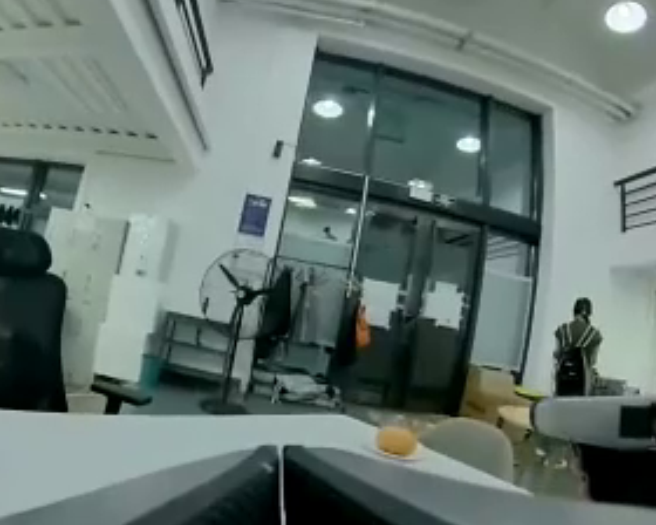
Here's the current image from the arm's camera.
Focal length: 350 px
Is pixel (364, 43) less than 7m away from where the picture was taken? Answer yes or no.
yes
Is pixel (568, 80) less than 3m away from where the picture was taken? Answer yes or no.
no
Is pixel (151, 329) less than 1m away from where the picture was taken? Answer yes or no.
no
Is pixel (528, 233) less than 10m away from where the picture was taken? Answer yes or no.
yes
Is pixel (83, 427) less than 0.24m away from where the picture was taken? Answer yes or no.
no
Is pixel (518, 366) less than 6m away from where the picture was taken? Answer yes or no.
yes
